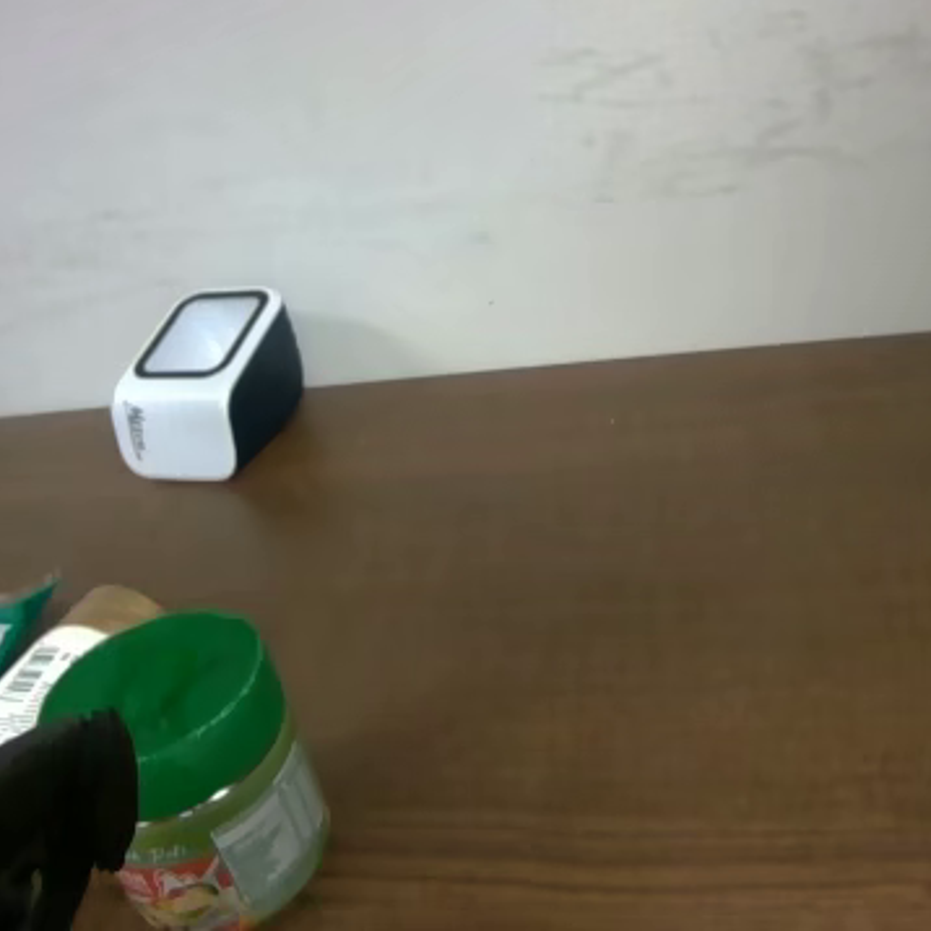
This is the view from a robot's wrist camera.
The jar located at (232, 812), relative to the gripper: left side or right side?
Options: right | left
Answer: left
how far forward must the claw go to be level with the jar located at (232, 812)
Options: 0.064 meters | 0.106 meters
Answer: 0.106 meters
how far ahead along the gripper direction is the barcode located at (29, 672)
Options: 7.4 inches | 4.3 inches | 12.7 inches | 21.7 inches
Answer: 7.4 inches
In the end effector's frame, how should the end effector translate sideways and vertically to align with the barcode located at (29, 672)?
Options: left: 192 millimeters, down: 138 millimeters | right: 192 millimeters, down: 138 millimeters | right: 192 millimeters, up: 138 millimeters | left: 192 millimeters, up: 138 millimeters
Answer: left: 192 millimeters, down: 138 millimeters
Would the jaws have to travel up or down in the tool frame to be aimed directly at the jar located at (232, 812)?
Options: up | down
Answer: down
